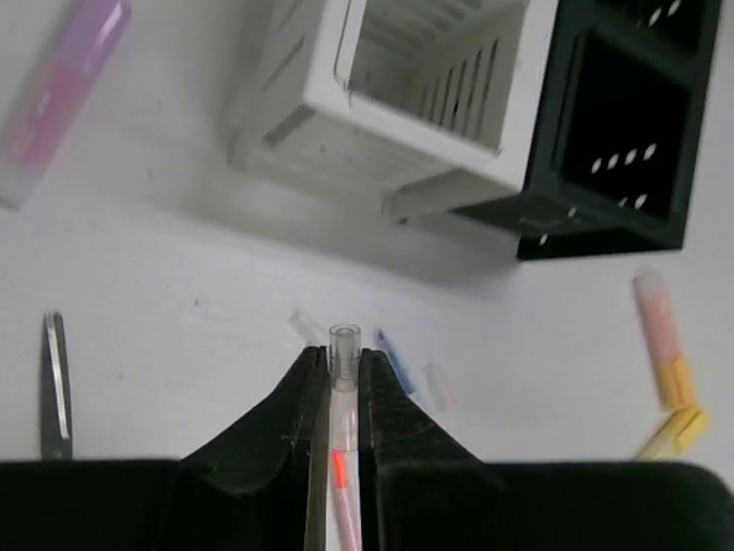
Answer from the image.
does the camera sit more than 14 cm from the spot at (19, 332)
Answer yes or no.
Yes.

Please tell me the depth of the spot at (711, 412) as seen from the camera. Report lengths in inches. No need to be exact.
Approx. 20 in.

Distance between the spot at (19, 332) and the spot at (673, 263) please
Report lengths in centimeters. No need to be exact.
Approx. 48 cm.

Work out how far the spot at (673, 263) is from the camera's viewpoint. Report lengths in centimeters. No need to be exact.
Approx. 48 cm.

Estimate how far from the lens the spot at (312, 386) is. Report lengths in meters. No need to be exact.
Approx. 0.11 m.

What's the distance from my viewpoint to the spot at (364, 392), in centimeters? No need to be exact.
Approx. 11 cm.

